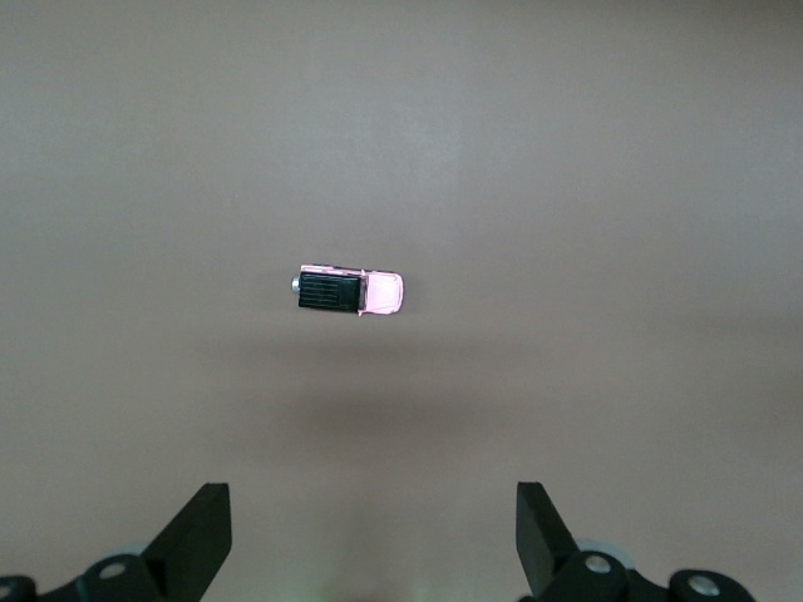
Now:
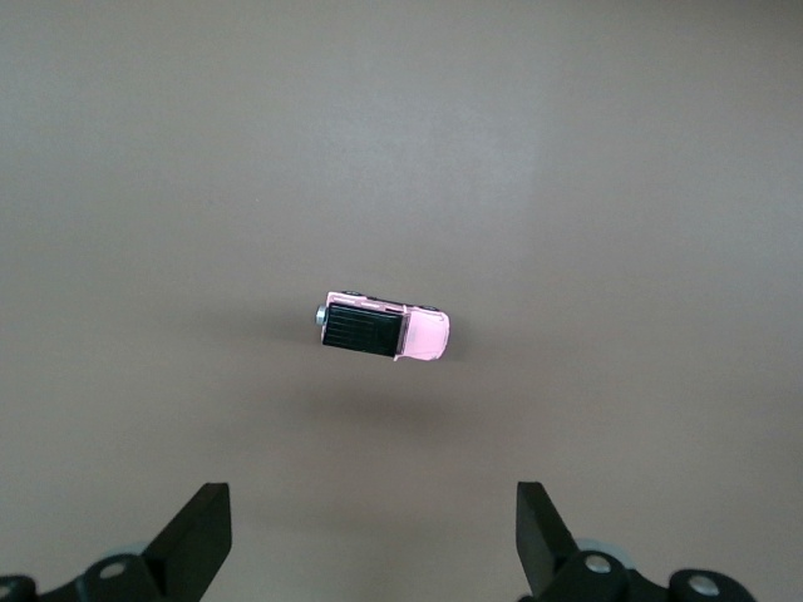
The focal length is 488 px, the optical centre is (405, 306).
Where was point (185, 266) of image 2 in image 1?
[182, 254]
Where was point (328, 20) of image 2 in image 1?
[279, 43]
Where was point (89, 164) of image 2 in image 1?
[98, 178]
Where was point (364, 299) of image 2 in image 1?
[330, 268]
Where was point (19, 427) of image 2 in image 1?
[61, 398]
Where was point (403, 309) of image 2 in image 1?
[361, 272]
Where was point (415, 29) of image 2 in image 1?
[351, 44]
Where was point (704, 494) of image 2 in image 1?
[634, 410]
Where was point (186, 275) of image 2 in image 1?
[184, 262]
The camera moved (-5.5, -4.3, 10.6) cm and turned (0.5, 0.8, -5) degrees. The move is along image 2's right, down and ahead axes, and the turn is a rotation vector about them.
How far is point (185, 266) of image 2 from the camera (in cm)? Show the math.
In image 1: (182, 254)
Lens distortion: small
Corrected for the turn = (182, 254) rotated by (-0.5, -0.8, 5) degrees = (179, 238)
Disparity in y = 238 - 266 = -28 px
Pixels from centre = 238 - 306 = -68 px
Depth = (focal length * move down - pixels from centre * move ahead) / disparity = (488 * (-4.3) - (-68) * 10.6) / (-28) = (-2098.4 - (-720.8)) / (-28) = -1377.6 / (-28) = 49.2 cm
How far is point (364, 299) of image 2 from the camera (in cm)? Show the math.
In image 1: (330, 268)
Lens distortion: small
Corrected for the turn = (330, 268) rotated by (-0.5, -0.8, 5) degrees = (326, 266)
Disparity in x = 326 - 364 = -38 px
Pixels from centre = 326 - 405 = -79 px
Depth = (focal length * move right - pixels from centre * move ahead) / disparity = (488 * (-5.5) - (-79) * 10.6) / (-38) = (-2684 - (-837.4)) / (-38) = -1846.6 / (-38) = 48.6 cm
